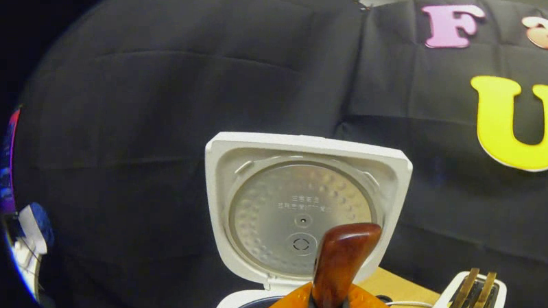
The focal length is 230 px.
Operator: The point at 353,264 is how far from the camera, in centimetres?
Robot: approximately 9cm
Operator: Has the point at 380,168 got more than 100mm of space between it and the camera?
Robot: yes
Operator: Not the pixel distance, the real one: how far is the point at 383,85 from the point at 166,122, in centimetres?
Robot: approximately 91cm
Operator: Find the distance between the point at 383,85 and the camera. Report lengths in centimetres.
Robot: approximately 87cm
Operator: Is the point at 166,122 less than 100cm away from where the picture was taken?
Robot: yes
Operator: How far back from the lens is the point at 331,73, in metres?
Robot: approximately 1.04m
